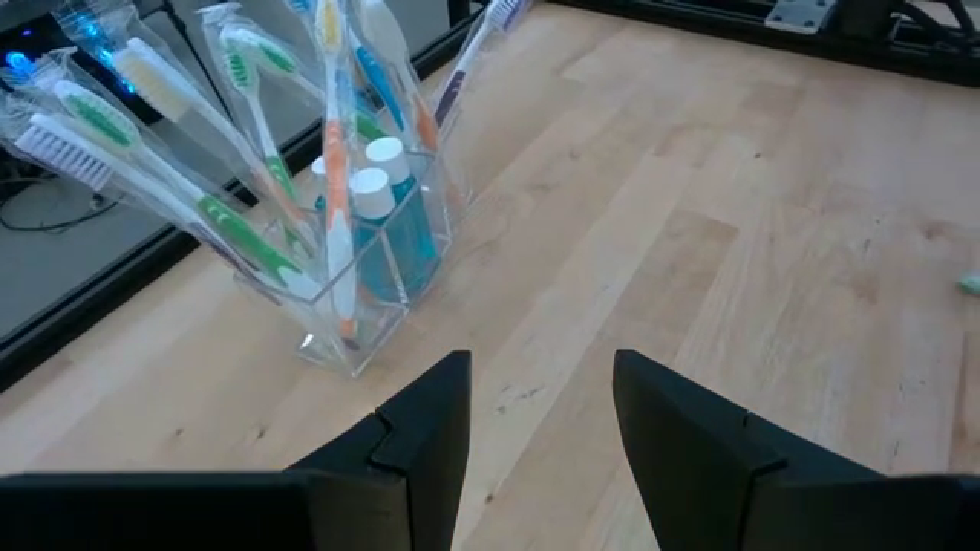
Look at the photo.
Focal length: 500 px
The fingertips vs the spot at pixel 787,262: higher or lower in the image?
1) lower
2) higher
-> 1) lower
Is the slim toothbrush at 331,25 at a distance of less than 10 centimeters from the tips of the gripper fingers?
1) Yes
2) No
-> 2) No
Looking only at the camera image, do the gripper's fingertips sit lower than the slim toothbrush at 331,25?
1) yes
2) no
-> 1) yes
